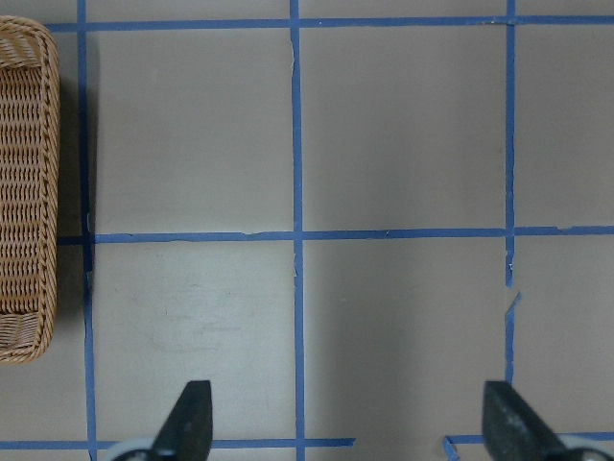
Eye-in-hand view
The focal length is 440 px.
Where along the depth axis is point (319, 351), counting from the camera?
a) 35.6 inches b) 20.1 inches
b)

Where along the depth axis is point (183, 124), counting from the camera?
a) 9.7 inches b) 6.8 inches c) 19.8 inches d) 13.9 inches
c)

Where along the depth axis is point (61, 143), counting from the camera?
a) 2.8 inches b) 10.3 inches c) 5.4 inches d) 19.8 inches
d)

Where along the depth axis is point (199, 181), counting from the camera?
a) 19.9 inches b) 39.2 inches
a)

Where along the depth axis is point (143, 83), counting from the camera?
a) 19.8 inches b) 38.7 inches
a)

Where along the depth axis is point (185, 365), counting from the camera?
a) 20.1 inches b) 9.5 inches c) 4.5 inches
a)

